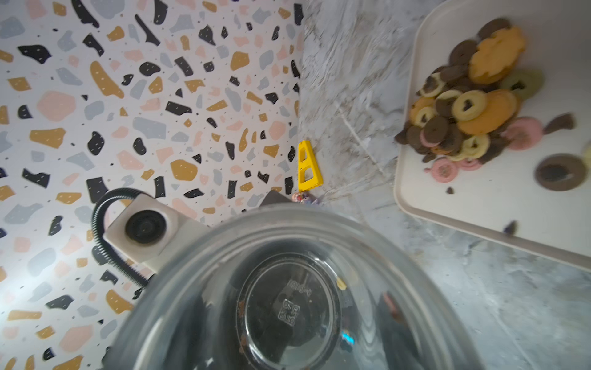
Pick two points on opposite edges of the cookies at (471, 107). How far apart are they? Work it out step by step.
True span ≈ 3.0 cm
Opposite edges: (460, 95), (479, 115)
Span in pixels = √((479 − 460)² + (115 − 95)²) = 28 px
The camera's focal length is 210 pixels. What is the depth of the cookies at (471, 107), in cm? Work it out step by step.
Depth = focal length × true span / span in pixels = 210 × 3.0 / 28 = 22.5 cm
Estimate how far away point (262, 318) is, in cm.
7.9
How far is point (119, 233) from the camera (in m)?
0.12
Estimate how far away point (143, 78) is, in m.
0.49
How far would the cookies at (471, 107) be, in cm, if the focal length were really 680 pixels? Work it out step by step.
Depth = focal length × true span / span in pixels = 680 × 3.0 / 28 = 72.9 cm
